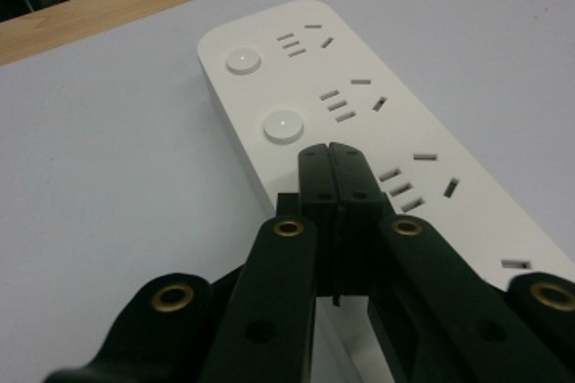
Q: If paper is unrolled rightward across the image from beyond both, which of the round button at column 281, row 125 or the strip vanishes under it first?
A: the round button
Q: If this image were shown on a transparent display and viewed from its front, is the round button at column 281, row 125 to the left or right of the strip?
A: left
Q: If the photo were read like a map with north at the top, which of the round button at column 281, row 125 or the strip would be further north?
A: the round button
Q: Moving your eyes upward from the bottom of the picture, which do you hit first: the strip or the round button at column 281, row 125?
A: the strip
